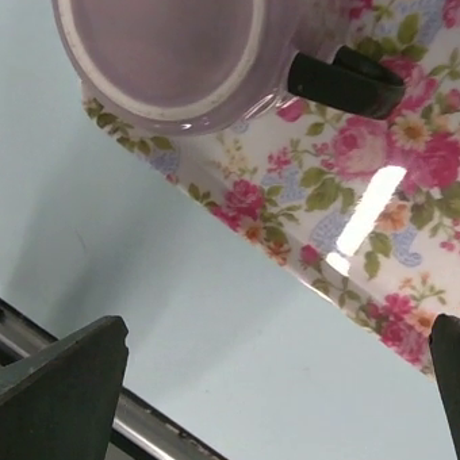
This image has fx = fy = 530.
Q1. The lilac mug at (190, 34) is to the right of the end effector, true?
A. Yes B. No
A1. B

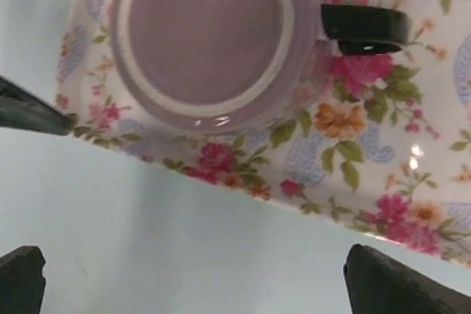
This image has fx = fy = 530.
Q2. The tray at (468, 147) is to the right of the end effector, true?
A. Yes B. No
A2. A

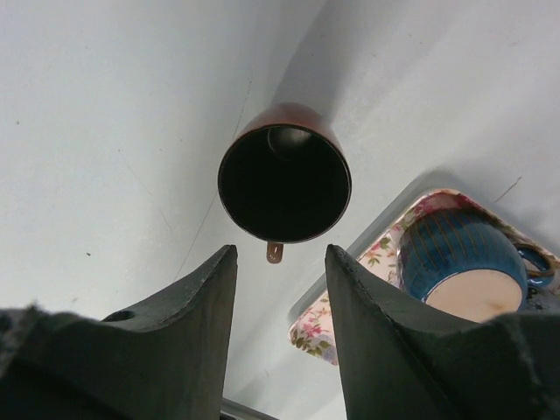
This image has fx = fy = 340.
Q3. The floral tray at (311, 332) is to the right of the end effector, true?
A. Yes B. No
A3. A

